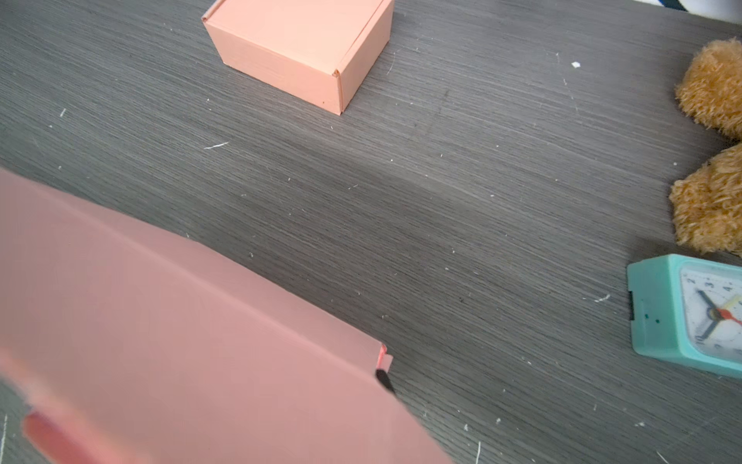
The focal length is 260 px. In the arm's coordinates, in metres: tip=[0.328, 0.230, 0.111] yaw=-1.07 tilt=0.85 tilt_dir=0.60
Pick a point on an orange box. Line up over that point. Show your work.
Orange box: pixel (307, 45)
Where the gripper would land: (367, 363)
Gap right in the image ~ -0.043 m
Gap up in the image ~ 0.239 m
Image right, in the arm's axes = (cos(yaw), sin(yaw)) = (cos(-1.07), sin(-1.07)) = (0.480, -0.877)
Image up, in the arm's axes = (-sin(yaw), cos(yaw)) = (0.877, 0.480)
Move = gap right * image right + gap up * image up = -0.043 * (0.480, -0.877) + 0.239 * (0.877, 0.480) = (0.189, 0.152) m
Target = tip + move = (0.328, 0.230) + (0.189, 0.152) = (0.517, 0.382) m
Distance to move = sqrt(0.189**2 + 0.152**2) = 0.243 m
Lined up already (within 0.02 m)? 0.243 >= 0.02, so no
